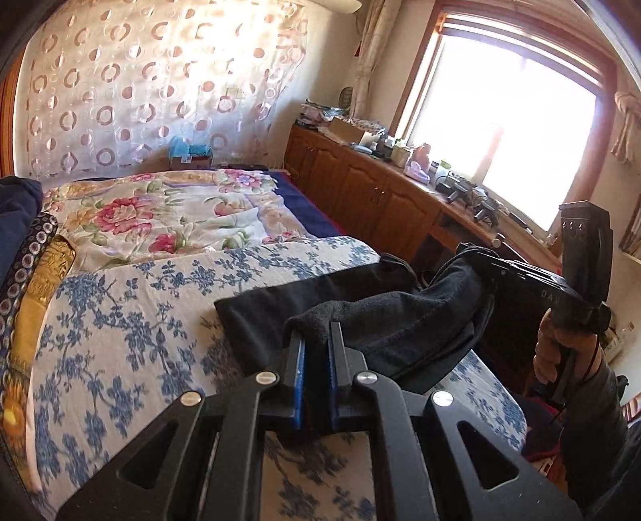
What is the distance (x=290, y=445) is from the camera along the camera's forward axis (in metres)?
0.159

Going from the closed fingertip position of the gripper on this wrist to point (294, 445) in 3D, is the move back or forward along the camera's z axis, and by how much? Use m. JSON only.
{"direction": "forward", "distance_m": 0.030}

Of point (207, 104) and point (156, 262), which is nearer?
point (156, 262)

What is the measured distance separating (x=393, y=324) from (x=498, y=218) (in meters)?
1.382

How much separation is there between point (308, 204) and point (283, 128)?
1200 millimetres

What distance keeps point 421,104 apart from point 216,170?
5.118 ft

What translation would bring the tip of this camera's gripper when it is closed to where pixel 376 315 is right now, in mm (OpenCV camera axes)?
(38, -3, 24)

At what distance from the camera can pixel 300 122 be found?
188.3cm

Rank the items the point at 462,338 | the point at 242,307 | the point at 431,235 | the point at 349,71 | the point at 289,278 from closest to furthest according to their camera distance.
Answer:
the point at 462,338 < the point at 242,307 < the point at 289,278 < the point at 431,235 < the point at 349,71

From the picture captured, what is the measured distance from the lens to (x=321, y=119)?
1703 mm

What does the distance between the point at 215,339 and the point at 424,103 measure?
80.05 inches

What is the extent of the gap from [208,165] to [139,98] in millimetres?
786

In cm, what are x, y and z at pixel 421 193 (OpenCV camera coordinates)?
(55.4, -39.3, 120.0)

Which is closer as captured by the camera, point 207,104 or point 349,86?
point 207,104

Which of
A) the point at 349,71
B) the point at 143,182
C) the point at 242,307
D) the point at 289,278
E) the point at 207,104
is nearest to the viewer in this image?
the point at 242,307

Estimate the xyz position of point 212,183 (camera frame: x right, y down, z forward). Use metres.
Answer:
(-0.510, -0.402, 1.057)

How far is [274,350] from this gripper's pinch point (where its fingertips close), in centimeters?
10.1

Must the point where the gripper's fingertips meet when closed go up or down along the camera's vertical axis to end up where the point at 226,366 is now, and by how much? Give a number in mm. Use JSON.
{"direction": "down", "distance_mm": 57}

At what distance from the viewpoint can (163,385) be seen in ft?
0.536

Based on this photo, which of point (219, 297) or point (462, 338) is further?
point (219, 297)

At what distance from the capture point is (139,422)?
128 millimetres

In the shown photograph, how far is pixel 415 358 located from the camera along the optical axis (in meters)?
0.149

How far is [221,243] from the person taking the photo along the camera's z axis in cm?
72.4

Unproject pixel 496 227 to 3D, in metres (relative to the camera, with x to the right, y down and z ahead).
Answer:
(1.040, -0.231, 1.150)

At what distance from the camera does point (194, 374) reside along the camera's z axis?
184mm

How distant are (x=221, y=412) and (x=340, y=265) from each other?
1.057ft

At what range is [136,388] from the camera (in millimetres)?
149
